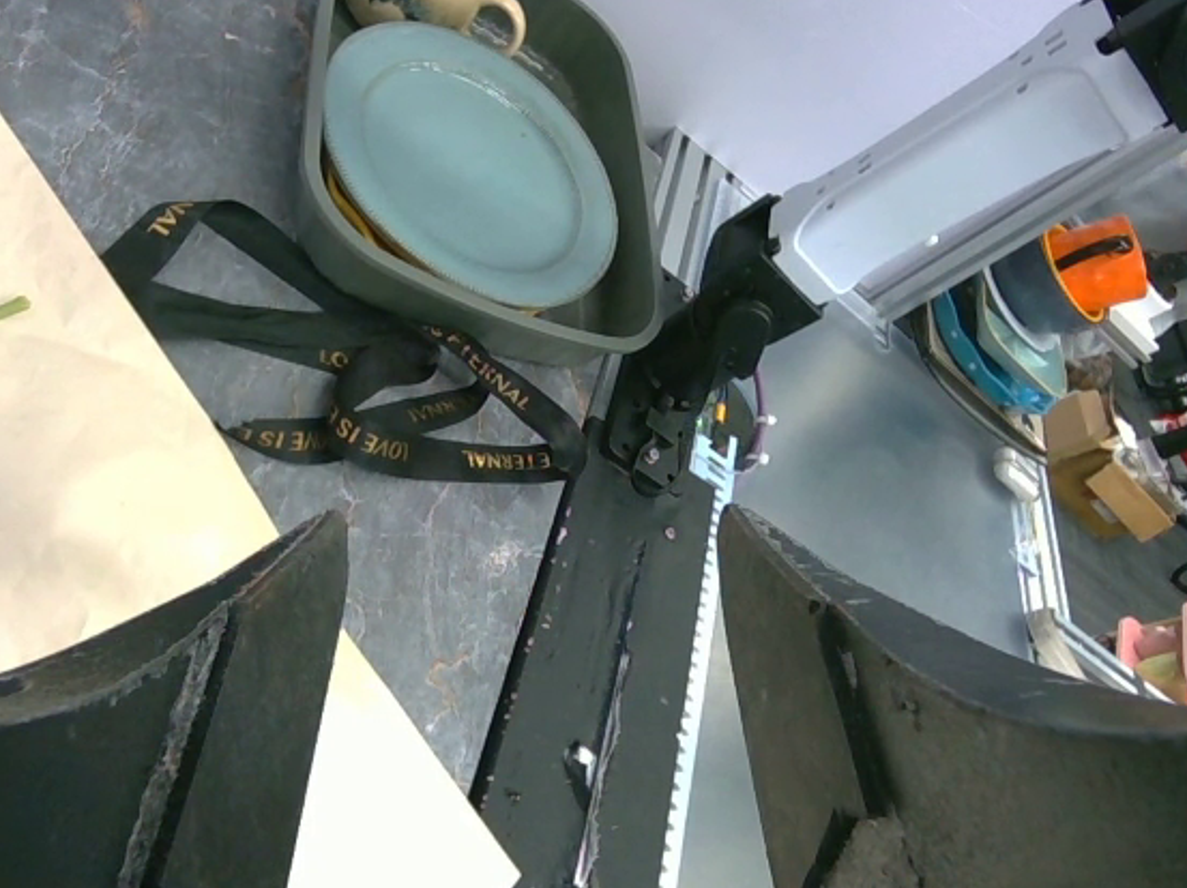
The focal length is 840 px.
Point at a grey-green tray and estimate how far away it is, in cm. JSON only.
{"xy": [574, 54], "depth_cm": 71.0}
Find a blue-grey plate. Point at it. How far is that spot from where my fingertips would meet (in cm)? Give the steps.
Where the fingertips would meet: at (530, 523), depth ≈ 14.9 cm
Blue-grey plate: at (453, 146), depth ≈ 55.9 cm
Forward = object depth - fingertip depth = 55.9 - 14.9 = 41.0 cm
Right of the fingertips ≈ -5.6 cm
Down from the fingertips ≈ -19.9 cm
Distance = √(forward² + right² + down²) = √(41.0² + (-5.6)² + (-19.9)²) = 45.9 cm
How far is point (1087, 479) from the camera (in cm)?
281.0
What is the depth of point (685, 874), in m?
0.46
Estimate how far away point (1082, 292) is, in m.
0.83
